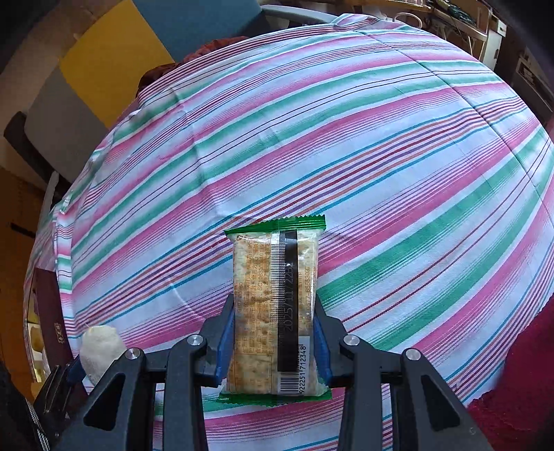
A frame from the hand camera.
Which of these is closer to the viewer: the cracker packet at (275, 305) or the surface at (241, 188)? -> the cracker packet at (275, 305)
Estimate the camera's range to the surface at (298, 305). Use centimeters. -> 10.0 cm
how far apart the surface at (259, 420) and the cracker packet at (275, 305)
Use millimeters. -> 92 mm
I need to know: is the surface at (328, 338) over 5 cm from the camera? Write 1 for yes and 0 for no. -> 1
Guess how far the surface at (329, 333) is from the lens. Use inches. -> 3.3 in
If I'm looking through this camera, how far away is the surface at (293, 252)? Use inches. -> 4.4 in
